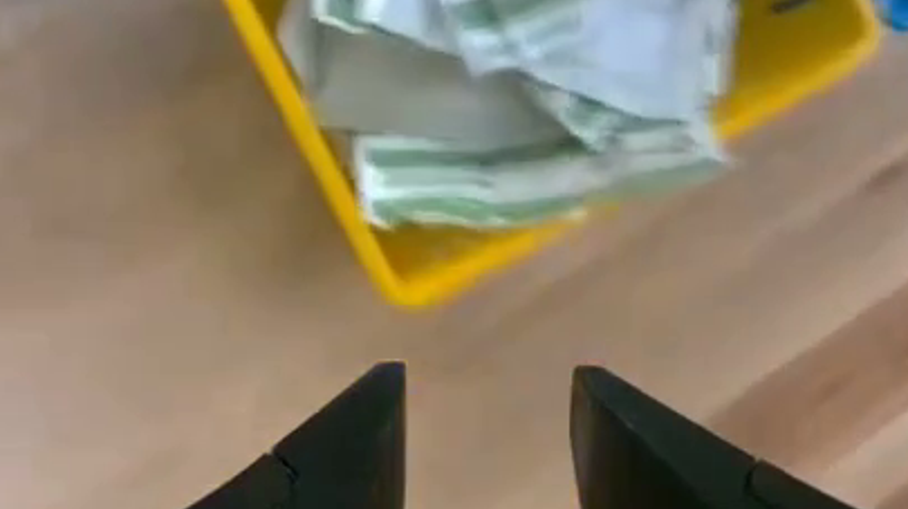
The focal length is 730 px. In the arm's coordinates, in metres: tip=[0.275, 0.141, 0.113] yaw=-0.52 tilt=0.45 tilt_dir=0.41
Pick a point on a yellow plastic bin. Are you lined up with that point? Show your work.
Yellow plastic bin: at (449, 256)
Spot straight below the gripper: (361, 350)
Offset right in the picture ≈ 0.012 m
Offset up in the picture ≈ 0.026 m
Picture right, in the arm's axes = (cos(yaw), sin(yaw)) = (cos(-0.52), sin(-0.52)) = (0.868, -0.497)
Picture up, in the arm's axes = (-sin(yaw), cos(yaw)) = (0.497, 0.868)
Move = offset right × picture right + offset up × picture up = 0.012 × (0.868, -0.497) + 0.026 × (0.497, 0.868) = (0.023, 0.017) m
New position = tip + move = (0.275, 0.141) + (0.023, 0.017) = (0.298, 0.158) m
Length of the move = √(0.023² + 0.017²) = 0.029 m
Lined up (within 0.02 m)? 0.029 ≥ 0.02, so no
